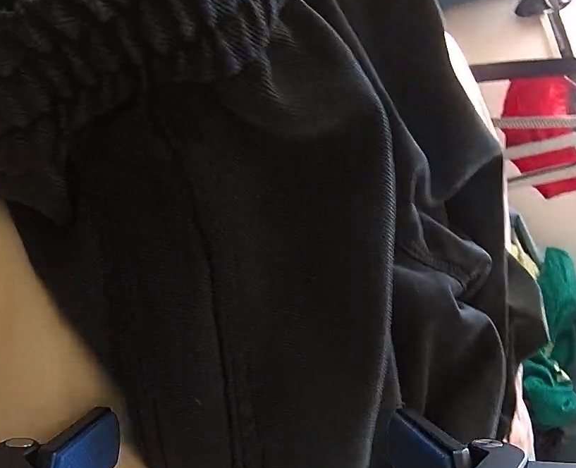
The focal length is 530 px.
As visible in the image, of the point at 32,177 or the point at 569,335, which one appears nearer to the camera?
the point at 32,177

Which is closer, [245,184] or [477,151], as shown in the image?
[245,184]

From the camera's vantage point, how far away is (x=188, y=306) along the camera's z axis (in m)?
0.148

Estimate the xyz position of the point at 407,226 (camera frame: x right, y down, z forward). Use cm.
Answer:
(6.5, -0.5, 28.3)

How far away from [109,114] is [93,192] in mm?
24

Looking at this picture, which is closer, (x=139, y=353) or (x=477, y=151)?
(x=139, y=353)

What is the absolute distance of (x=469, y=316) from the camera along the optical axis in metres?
0.296

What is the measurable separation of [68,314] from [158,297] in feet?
0.092

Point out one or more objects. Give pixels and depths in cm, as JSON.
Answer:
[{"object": "ribbed elastic waistband", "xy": [203, 25], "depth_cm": 11.9}]

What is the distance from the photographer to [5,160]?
122 mm

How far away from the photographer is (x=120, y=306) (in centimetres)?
15.0

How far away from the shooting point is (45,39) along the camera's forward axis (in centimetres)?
10.3

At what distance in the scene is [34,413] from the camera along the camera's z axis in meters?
0.129

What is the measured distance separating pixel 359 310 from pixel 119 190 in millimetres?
80

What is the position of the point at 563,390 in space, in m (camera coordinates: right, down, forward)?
(0.889, 0.474, 1.462)

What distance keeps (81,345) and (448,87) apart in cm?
27.3

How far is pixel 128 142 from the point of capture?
0.144 meters

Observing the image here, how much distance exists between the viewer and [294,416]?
6.14 inches
